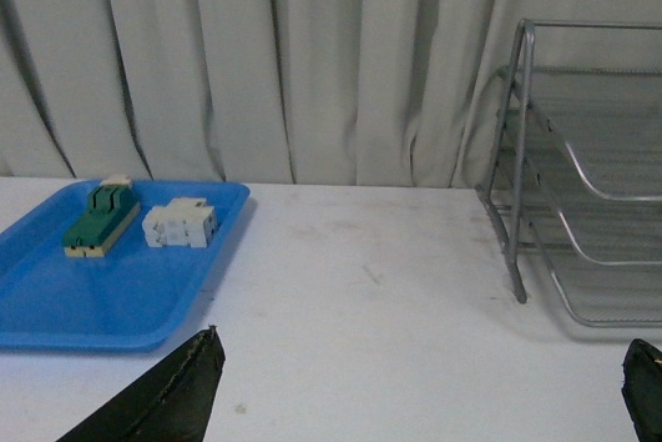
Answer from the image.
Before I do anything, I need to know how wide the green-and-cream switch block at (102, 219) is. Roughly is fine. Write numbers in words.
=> fifty-seven millimetres
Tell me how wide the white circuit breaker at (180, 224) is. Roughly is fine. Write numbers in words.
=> eighty-eight millimetres
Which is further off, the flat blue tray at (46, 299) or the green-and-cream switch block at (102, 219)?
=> the green-and-cream switch block
